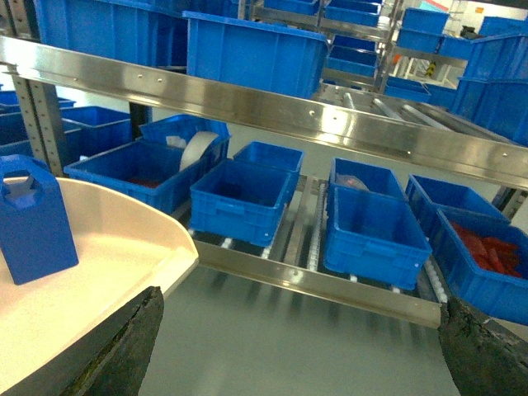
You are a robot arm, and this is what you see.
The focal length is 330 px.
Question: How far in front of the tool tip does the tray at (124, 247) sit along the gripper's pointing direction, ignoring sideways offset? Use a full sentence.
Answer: Projected onto the approach axis, the distance from the fingertips to the tray at (124, 247) comes to 16.3cm.

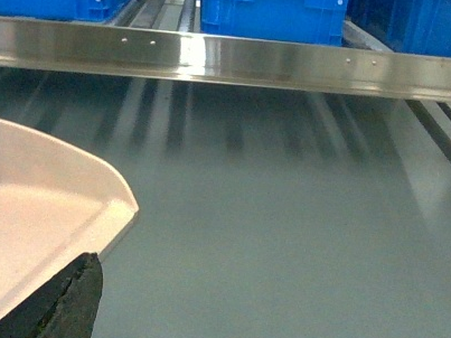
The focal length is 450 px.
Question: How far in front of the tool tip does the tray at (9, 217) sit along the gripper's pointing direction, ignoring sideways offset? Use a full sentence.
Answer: Projected onto the approach axis, the distance from the fingertips to the tray at (9, 217) comes to 14.6cm.

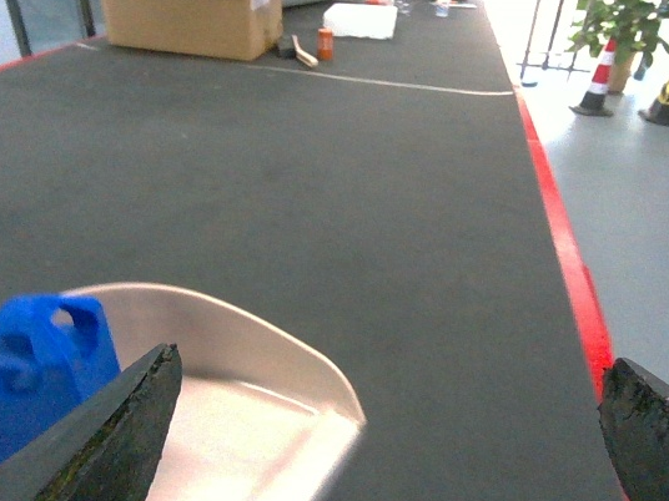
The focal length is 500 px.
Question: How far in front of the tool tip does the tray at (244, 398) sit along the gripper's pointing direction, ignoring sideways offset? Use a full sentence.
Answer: Projected onto the approach axis, the distance from the fingertips to the tray at (244, 398) comes to 11.1cm.

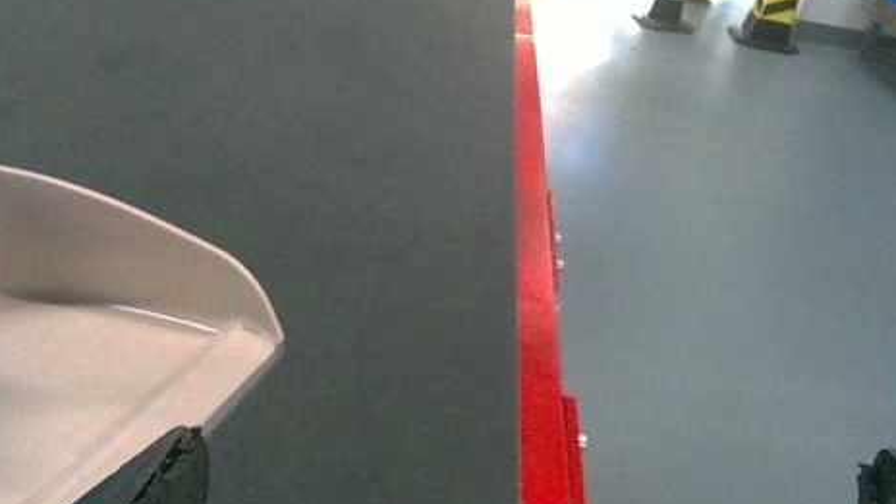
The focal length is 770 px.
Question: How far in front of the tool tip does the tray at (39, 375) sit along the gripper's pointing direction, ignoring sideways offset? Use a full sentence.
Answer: Projected onto the approach axis, the distance from the fingertips to the tray at (39, 375) comes to 14.2cm.

